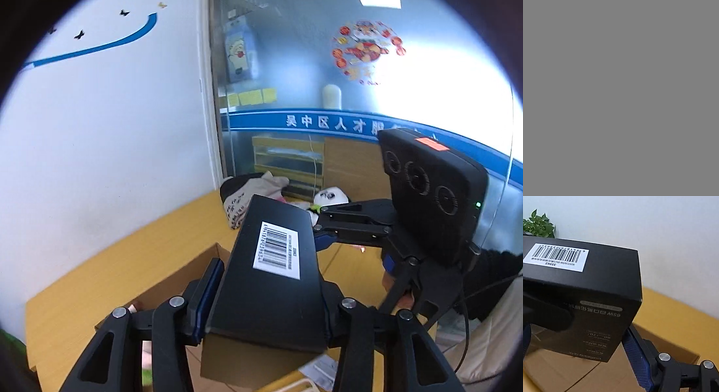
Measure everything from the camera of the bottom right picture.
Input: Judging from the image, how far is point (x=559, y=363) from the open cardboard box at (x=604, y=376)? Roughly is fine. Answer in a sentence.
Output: I get 13 centimetres.
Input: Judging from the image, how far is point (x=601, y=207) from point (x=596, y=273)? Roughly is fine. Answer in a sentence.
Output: I get 105 centimetres.
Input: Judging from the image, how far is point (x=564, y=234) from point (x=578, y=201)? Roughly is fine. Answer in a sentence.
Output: I get 31 centimetres.
